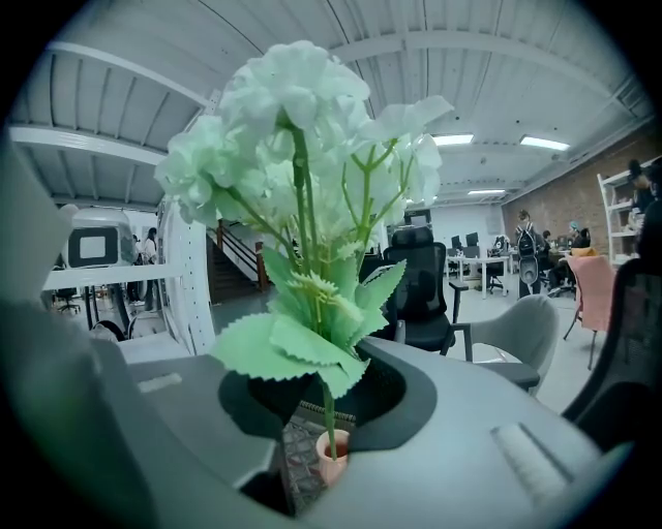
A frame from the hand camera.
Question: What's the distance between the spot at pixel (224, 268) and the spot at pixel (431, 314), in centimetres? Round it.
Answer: They're about 473 centimetres apart.

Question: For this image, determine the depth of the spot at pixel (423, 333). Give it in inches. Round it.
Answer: Maybe 32 inches.

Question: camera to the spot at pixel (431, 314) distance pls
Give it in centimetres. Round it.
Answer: It's about 104 centimetres away.

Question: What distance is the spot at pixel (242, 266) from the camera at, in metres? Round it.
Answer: Depth: 4.67 metres.

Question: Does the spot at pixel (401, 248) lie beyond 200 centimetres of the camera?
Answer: no

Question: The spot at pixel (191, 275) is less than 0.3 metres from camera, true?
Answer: no

